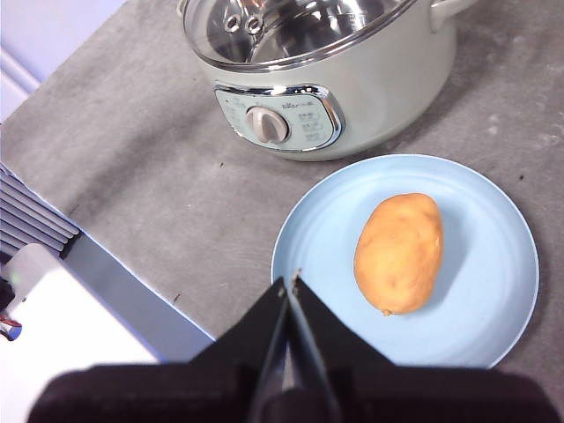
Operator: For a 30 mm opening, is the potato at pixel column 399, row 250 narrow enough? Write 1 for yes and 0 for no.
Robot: 0
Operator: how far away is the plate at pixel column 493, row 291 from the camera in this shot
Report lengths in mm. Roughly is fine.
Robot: approximately 294 mm
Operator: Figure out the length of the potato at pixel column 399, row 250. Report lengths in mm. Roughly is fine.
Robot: approximately 90 mm
